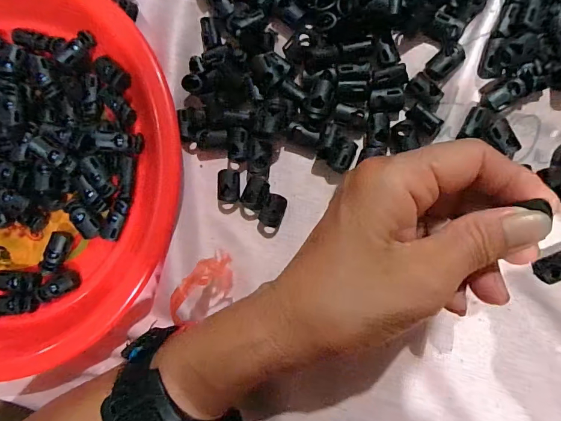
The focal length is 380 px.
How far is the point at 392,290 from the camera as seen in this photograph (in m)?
0.14

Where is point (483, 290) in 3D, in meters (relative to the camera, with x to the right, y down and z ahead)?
(0.093, 0.036, 0.174)

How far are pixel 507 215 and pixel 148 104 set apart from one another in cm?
20.4

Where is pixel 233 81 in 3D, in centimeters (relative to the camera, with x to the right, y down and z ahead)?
(-2.9, -7.9, 23.0)

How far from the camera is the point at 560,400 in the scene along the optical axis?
208 millimetres

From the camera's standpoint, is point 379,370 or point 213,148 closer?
point 379,370

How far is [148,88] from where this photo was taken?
22.9 cm

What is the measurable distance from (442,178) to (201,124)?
0.14m

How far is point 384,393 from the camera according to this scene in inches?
8.72

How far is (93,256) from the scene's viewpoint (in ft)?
0.81

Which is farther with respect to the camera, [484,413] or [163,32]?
[163,32]

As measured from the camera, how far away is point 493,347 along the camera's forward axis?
21.6 centimetres

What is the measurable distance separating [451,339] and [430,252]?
9.6cm

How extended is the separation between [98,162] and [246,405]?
174 millimetres

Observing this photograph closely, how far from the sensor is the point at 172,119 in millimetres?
224

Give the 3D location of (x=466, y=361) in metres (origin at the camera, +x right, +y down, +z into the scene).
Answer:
(0.107, 0.086, 0.219)

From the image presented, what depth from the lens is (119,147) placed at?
0.23 metres

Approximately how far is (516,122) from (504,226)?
91 mm

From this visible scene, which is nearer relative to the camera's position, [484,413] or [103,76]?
[484,413]

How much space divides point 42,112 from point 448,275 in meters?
0.25

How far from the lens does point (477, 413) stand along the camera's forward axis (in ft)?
0.71
